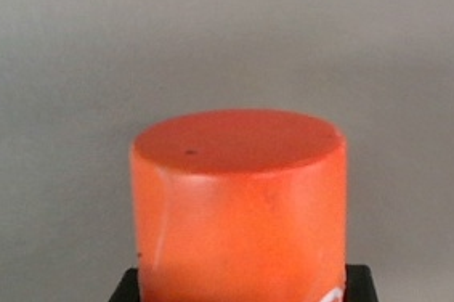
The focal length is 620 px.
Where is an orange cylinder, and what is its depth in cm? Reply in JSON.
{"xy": [241, 187], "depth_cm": 11.5}
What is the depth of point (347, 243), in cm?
21.5
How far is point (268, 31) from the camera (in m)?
0.202
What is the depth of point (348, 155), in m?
0.210
